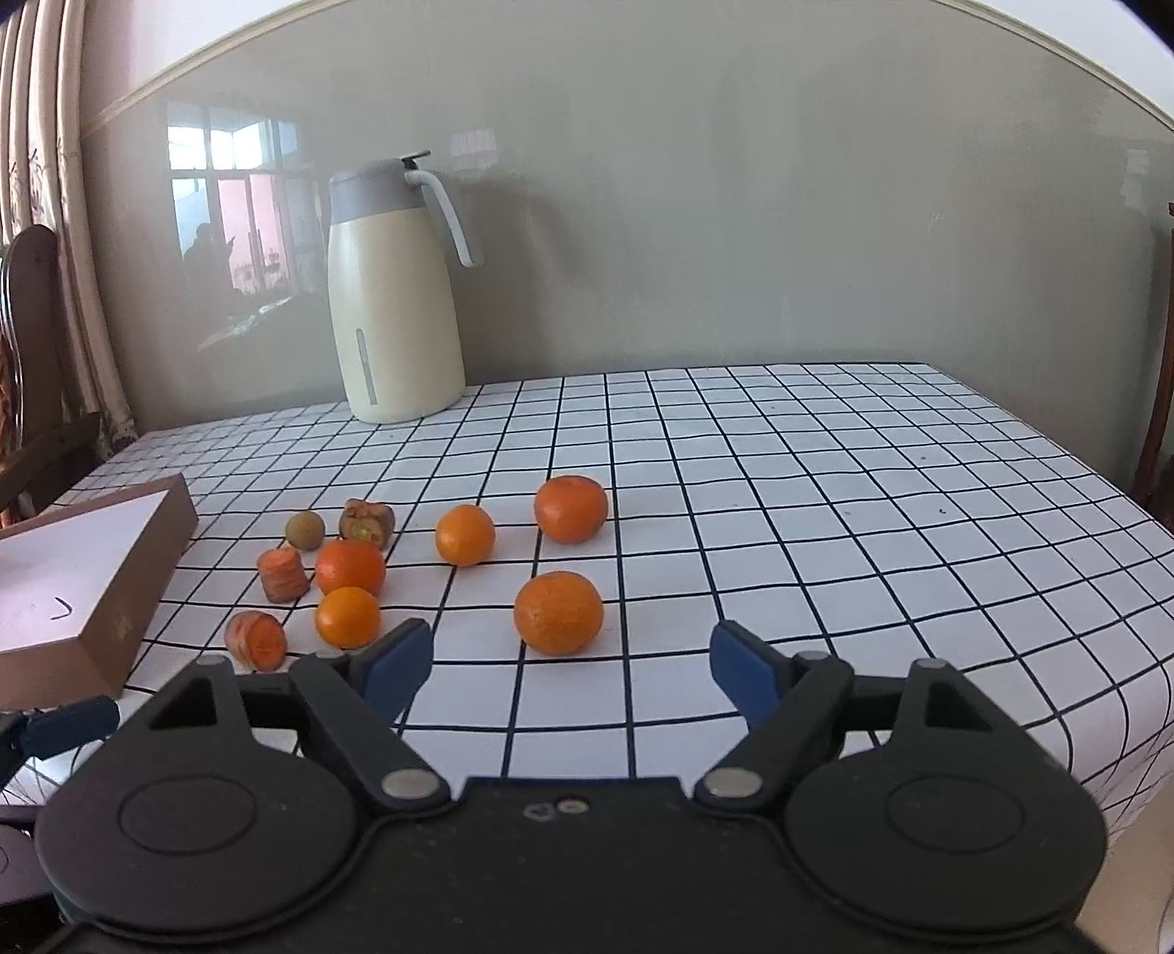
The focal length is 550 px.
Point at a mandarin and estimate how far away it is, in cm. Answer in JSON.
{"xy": [344, 561], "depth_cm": 27.3}
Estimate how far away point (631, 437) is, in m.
0.46
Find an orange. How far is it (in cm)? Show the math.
Location: (556, 607)
Edges: (513, 613), (603, 613)
Span in pixels = 603 - 513 = 90 px
True span: about 3.9 cm
Distance = focal length * true span / span in pixels = 550 * 3.9 / 90 = 23.8 cm
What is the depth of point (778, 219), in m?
0.56
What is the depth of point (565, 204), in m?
0.56
